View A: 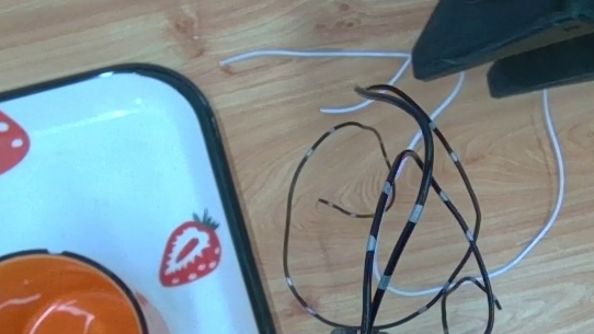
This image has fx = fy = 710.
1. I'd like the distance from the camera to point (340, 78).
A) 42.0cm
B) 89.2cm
A
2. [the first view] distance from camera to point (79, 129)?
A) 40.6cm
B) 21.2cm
A
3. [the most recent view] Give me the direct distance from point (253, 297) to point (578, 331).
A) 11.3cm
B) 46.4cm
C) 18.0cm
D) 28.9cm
C
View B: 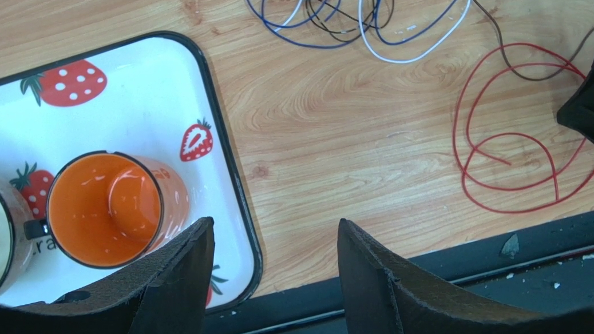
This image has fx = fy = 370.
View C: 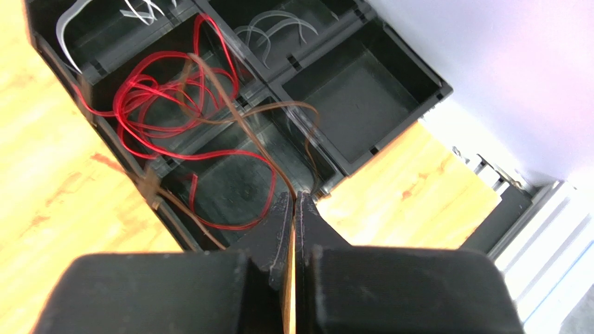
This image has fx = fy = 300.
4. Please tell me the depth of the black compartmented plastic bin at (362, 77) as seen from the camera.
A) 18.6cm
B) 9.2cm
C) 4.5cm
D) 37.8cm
D
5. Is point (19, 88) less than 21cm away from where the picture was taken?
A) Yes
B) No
B
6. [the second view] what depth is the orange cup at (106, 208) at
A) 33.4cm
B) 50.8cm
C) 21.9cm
A
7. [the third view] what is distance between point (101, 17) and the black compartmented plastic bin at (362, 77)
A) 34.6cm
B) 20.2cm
A
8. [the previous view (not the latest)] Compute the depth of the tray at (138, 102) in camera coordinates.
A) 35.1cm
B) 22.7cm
A
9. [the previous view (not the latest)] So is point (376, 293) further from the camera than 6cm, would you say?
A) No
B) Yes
B
